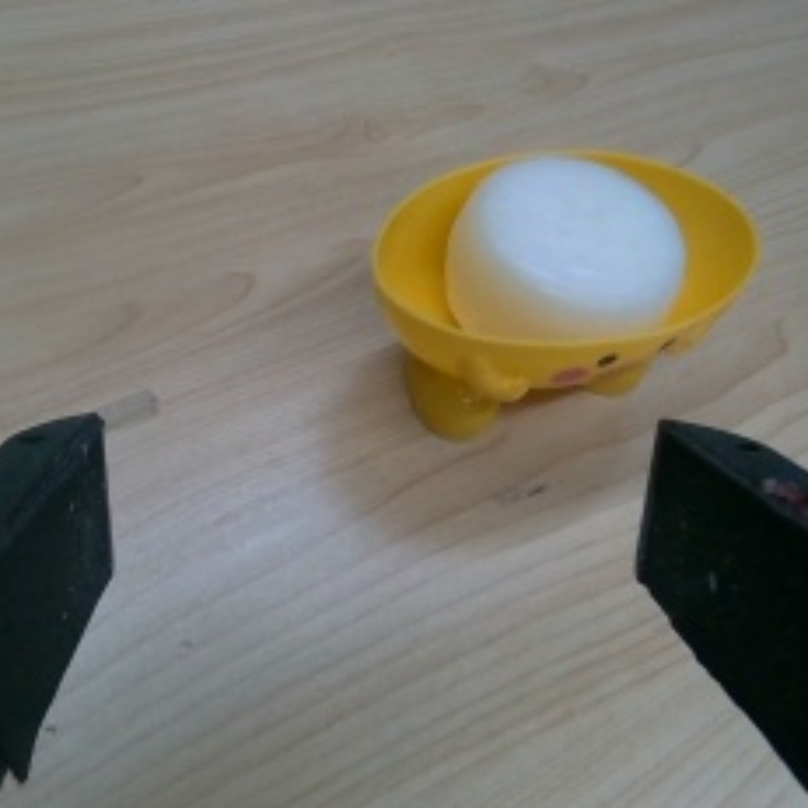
**Question:** Hit the white ball from its left side, as seen in the image: would it move toward the picture's middle?
**Answer:** no

**Question:** Say someone nudges the white ball straight away from the middle of the picture. Would it slide left or right?
**Answer:** right

